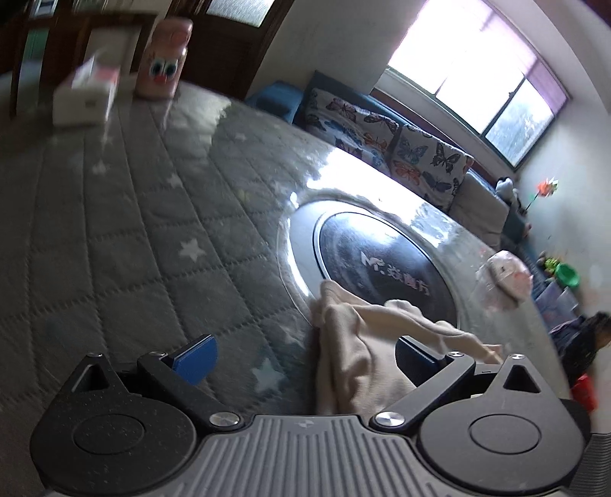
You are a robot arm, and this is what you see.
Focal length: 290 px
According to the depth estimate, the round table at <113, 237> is 7.3 inches from the camera.
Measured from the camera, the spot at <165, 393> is 2.7 inches away.
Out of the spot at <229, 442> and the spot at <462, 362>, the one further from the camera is the spot at <462, 362>.
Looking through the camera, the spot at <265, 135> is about 17.7 inches away.
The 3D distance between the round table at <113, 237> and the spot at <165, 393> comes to 6.9 inches.
